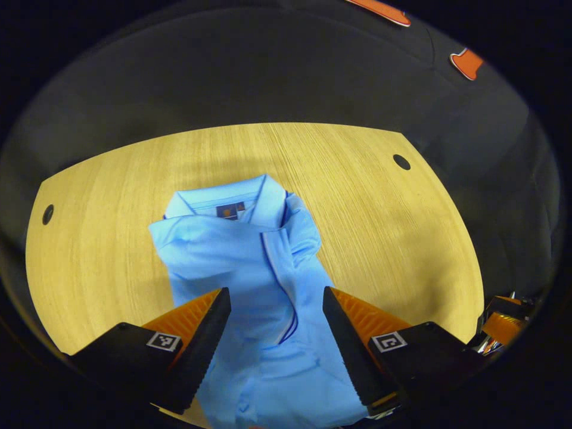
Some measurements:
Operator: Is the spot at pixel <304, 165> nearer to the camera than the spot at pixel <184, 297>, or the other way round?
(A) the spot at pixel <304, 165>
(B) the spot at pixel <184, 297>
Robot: B
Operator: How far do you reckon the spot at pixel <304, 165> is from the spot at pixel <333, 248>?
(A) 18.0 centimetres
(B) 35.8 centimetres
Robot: A
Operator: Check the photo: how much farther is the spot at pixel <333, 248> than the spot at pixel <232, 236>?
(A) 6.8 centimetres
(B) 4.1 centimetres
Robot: B
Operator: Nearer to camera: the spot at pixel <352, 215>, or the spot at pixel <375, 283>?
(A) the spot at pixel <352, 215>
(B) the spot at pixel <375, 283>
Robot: B
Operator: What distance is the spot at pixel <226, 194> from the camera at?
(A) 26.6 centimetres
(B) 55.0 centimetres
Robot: A
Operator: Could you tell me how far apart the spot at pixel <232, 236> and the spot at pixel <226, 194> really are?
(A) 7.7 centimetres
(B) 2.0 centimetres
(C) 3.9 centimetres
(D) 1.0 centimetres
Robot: A
